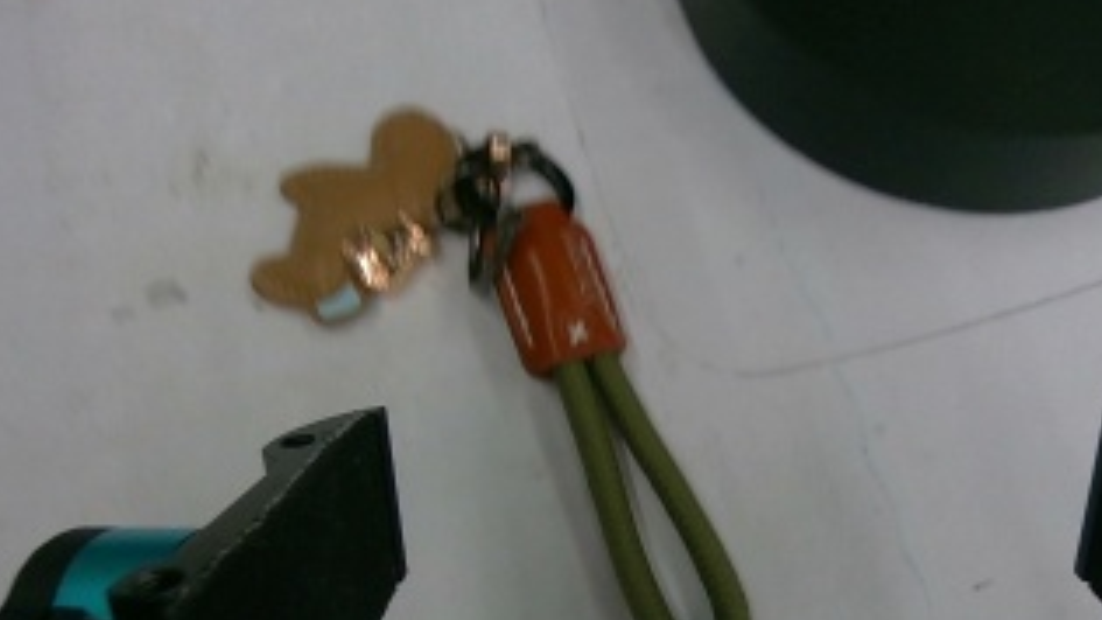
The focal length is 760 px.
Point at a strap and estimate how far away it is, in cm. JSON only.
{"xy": [599, 394], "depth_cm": 16.0}
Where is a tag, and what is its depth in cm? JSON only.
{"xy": [557, 302], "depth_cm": 15.6}
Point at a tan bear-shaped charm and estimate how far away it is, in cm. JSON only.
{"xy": [365, 208], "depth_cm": 17.4}
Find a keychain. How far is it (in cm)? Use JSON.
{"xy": [432, 183], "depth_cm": 17.6}
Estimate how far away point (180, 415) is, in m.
0.16
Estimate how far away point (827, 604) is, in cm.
15.3
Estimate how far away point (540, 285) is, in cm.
15.7
